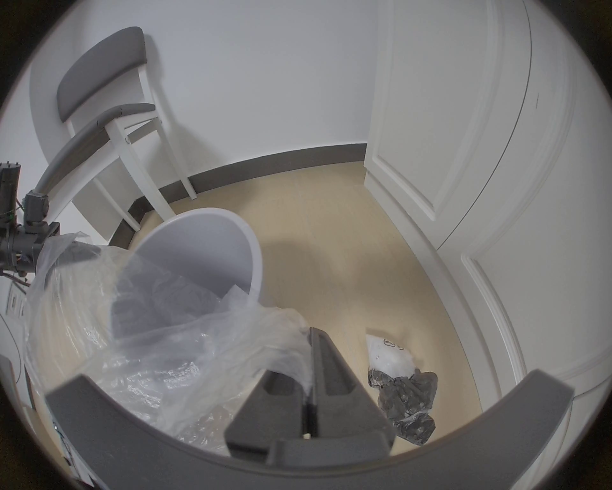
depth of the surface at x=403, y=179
38.3cm.
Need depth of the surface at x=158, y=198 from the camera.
27.8cm.
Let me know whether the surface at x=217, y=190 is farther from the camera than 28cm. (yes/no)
Yes.
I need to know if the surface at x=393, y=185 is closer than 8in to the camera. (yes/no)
No.
